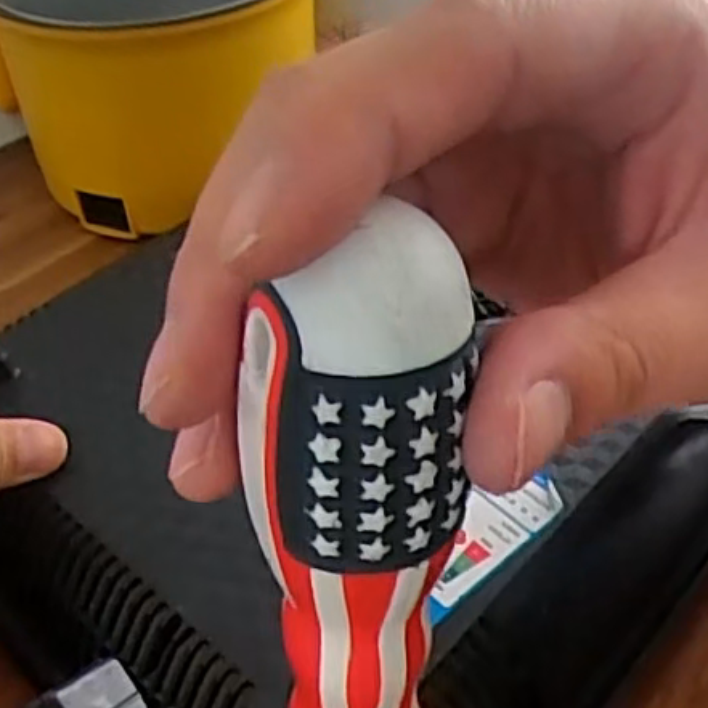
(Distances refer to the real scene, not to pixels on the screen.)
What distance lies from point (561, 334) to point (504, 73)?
38mm

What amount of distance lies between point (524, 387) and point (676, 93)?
5.4 cm

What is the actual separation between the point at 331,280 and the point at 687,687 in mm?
238

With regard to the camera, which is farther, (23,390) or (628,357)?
(23,390)

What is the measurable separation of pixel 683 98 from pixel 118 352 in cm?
25.5

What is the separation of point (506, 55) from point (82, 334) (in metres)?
0.276

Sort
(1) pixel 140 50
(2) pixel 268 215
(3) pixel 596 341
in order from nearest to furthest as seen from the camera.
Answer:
(2) pixel 268 215 < (3) pixel 596 341 < (1) pixel 140 50

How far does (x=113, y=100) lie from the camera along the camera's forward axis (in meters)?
0.430

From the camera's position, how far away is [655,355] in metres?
0.140

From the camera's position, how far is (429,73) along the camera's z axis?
0.375ft

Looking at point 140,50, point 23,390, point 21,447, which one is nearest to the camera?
point 21,447

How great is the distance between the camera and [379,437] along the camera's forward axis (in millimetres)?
124

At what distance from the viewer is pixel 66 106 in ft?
1.427

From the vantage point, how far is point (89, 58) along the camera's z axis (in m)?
0.414

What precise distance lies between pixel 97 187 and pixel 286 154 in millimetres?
389

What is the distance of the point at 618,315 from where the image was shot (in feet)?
0.462

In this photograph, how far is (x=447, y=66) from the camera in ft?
0.379

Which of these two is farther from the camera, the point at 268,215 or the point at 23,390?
the point at 23,390

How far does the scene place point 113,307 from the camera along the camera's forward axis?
1.222ft

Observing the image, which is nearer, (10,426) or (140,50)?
(10,426)

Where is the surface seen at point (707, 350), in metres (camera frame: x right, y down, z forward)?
(0.054, -0.001, 0.143)

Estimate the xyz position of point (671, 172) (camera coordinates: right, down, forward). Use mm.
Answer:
(51, -29, 149)

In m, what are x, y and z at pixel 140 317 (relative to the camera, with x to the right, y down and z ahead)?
(-0.084, -0.015, 0.364)
